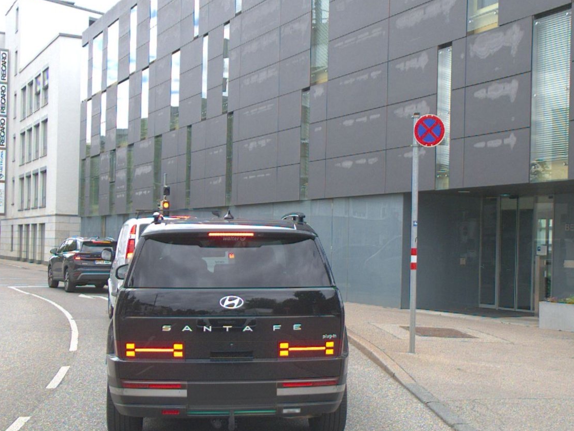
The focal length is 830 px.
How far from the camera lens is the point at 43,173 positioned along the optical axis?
59.0m

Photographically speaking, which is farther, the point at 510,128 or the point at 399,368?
the point at 510,128

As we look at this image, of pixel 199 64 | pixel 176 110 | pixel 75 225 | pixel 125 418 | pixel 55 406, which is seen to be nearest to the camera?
pixel 125 418

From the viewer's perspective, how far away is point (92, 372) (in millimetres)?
9792

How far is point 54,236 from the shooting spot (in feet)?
180

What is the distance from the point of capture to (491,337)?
522 inches

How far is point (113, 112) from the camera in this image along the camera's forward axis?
4326cm

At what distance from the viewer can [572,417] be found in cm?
729

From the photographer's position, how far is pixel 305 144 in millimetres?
25224

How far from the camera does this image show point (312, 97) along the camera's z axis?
24.7m

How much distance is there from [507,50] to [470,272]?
6.22m

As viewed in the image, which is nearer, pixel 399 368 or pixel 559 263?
pixel 399 368

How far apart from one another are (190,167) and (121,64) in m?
11.1

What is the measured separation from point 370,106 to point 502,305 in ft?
19.7

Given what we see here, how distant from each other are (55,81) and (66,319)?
41845 mm

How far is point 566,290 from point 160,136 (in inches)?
860

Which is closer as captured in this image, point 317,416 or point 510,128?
point 317,416

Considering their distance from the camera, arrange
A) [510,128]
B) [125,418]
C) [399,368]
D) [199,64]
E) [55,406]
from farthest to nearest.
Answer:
[199,64] > [510,128] > [399,368] > [55,406] > [125,418]

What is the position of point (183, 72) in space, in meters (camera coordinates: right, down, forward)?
(-4.32, -5.64, 34.53)

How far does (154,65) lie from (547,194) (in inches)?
894

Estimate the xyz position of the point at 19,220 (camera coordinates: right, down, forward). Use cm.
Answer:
(-2142, 38, 6596)

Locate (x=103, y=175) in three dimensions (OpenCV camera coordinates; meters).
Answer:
(-9.99, -2.06, 44.85)

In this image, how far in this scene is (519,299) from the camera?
2249 centimetres
